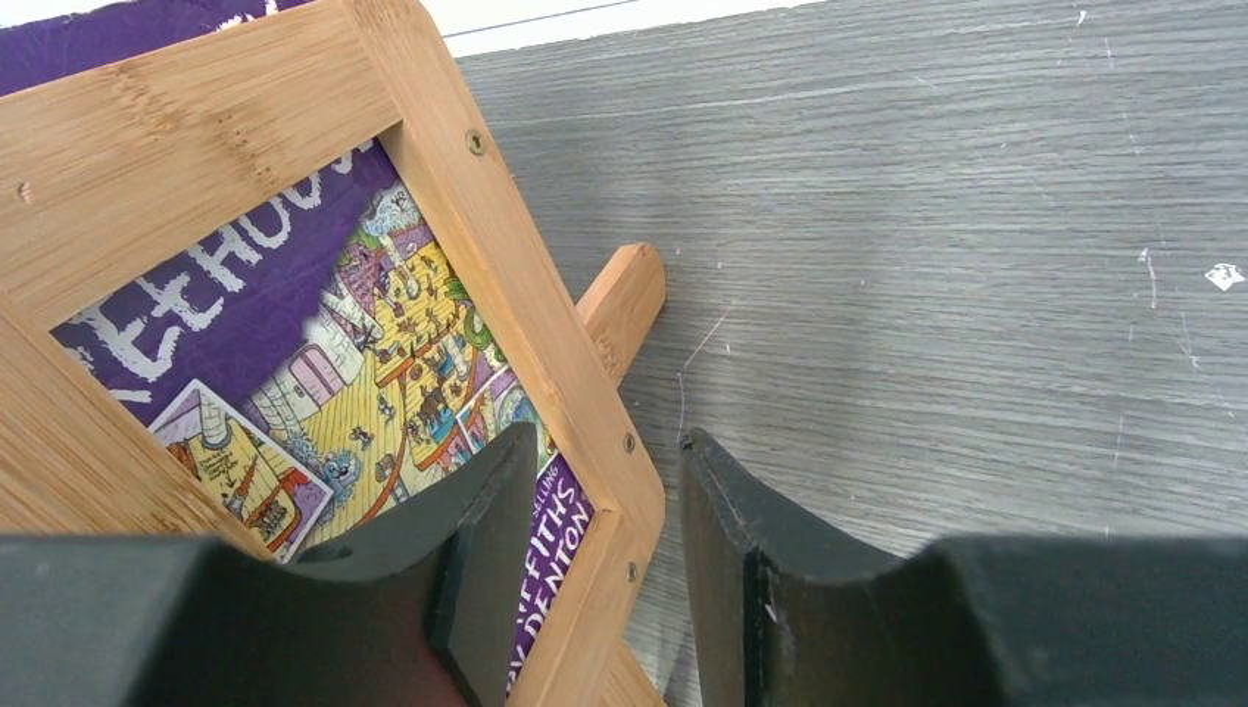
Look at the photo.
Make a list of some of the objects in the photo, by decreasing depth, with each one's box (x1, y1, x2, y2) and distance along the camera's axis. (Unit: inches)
purple illustrated book: [0, 0, 593, 688], 5.6 in
wooden book stand: [0, 0, 665, 707], 4.0 in

